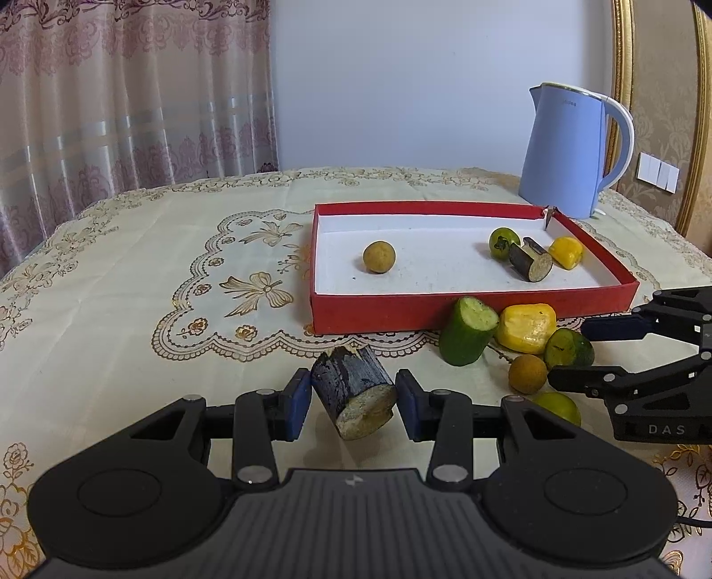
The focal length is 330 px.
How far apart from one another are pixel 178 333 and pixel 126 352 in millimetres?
48

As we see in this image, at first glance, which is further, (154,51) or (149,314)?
(154,51)

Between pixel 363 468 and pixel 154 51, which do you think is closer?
pixel 363 468

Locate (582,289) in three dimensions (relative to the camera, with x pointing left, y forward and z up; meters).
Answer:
(-0.189, 0.229, 0.005)

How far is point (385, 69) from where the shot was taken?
1005 millimetres

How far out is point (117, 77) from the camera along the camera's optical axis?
58.4 centimetres

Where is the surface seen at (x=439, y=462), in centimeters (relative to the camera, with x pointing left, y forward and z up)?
(-1.9, 6.5, -3.6)

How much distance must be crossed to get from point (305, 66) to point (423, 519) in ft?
4.53

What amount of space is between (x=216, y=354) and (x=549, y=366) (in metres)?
0.24

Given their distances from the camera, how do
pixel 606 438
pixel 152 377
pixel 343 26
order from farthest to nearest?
pixel 343 26, pixel 152 377, pixel 606 438

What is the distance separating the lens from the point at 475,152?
3.619 feet

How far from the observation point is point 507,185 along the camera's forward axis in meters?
0.59

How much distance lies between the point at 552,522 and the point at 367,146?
51.39 inches

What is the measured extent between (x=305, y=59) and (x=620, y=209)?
1169mm

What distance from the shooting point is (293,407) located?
0.336ft

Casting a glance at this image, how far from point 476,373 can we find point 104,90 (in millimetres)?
979

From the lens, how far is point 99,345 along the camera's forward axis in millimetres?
220

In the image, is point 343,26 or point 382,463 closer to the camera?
point 382,463

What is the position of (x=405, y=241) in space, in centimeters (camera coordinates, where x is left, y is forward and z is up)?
(-5.6, 36.0, 6.0)

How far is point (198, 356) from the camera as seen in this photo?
0.22 meters

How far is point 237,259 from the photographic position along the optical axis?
0.33 meters

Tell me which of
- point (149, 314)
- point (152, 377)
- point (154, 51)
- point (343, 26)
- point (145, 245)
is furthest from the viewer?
point (343, 26)

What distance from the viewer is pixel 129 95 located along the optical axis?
0.65 m
